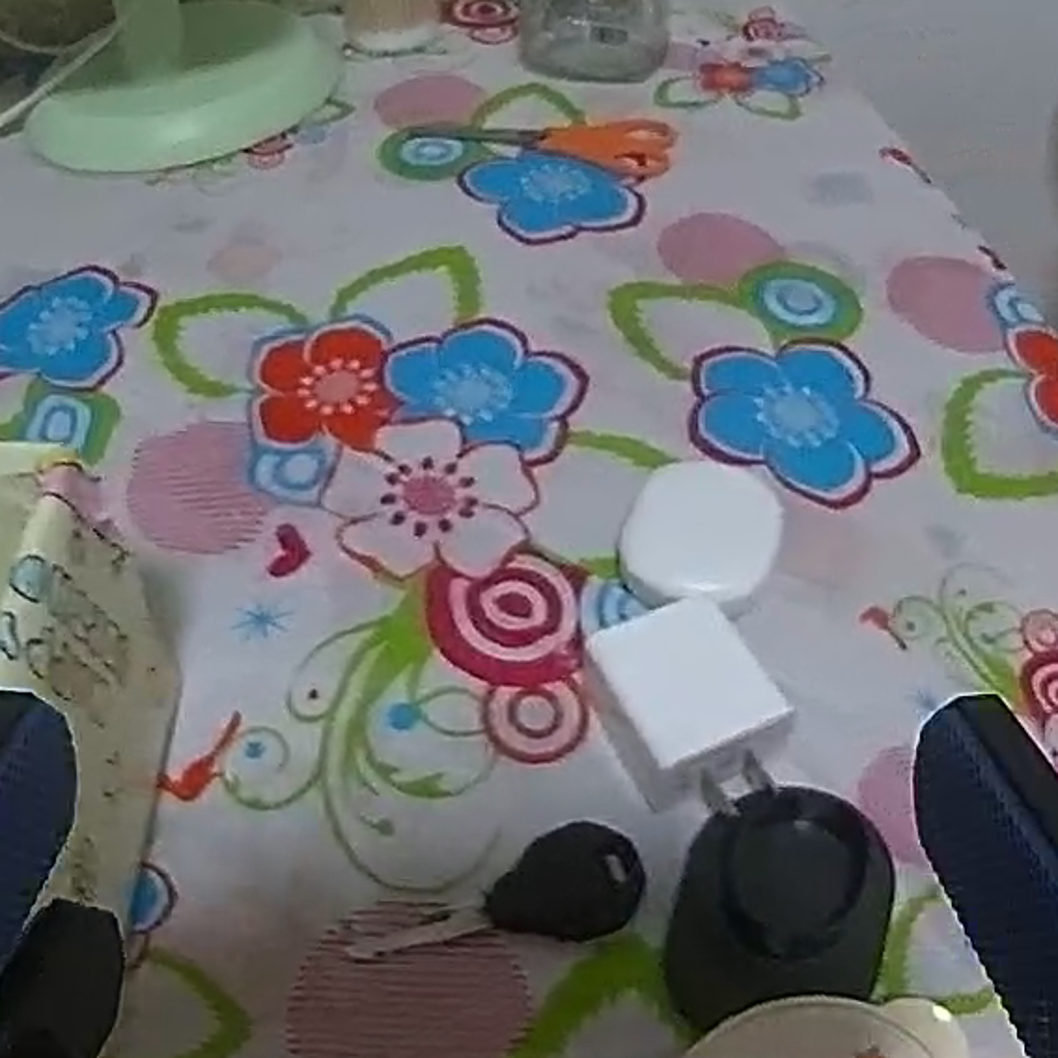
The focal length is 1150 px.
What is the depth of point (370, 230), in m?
0.48
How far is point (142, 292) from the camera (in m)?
0.46
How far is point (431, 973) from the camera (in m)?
0.25
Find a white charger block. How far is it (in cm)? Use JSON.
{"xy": [682, 695], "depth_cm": 28.0}
